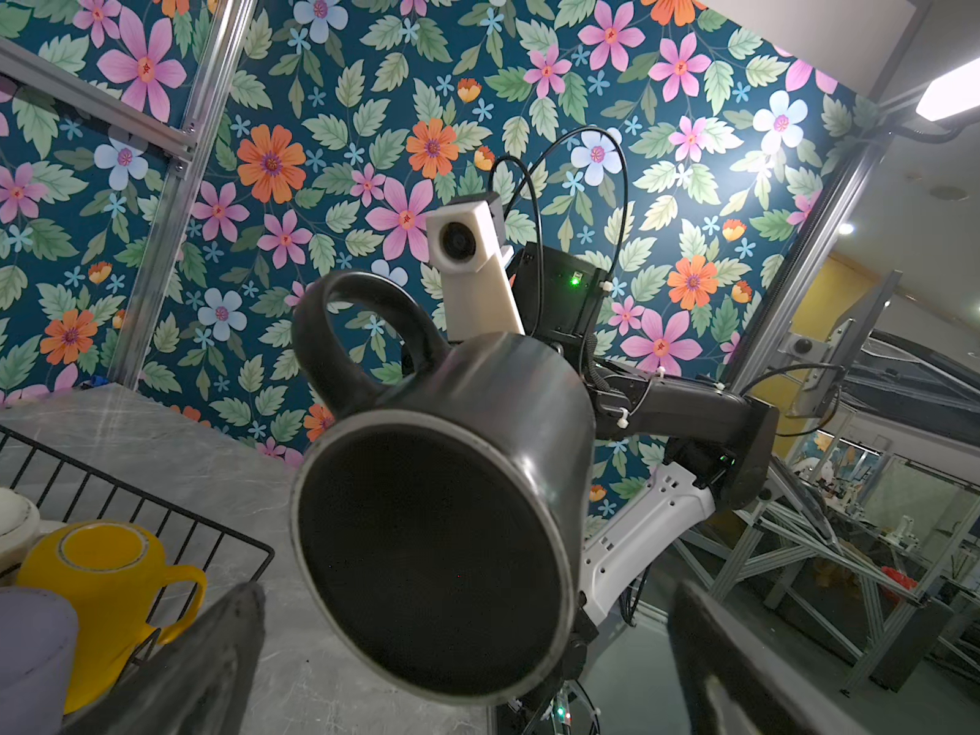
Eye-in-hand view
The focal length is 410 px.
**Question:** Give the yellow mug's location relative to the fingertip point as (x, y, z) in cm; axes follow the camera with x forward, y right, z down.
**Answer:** 18.9, -25.5, 7.2

